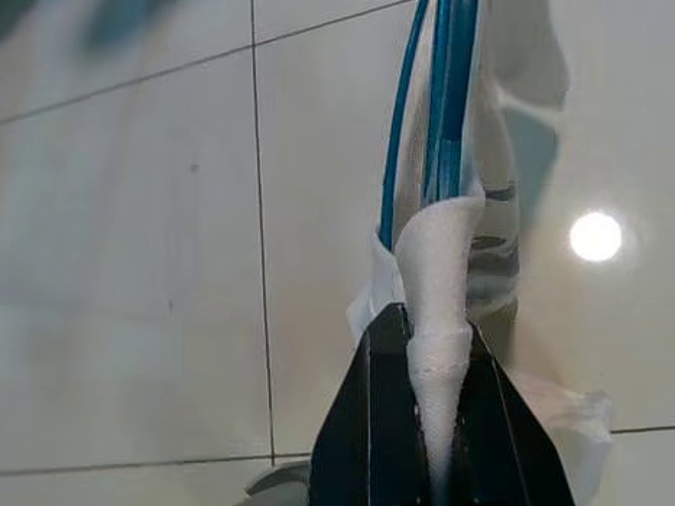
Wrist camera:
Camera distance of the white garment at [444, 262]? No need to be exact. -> About 0.08 m
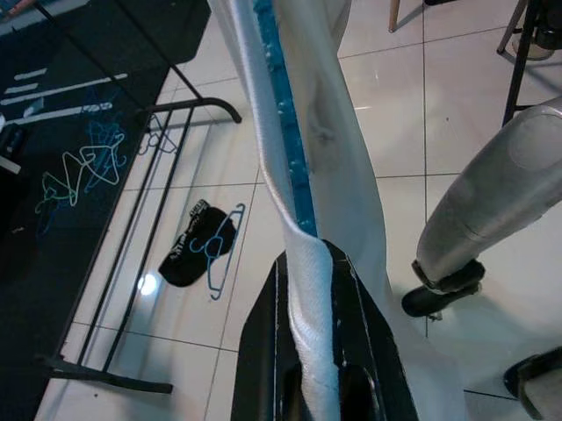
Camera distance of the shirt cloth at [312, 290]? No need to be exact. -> About 0.07 m
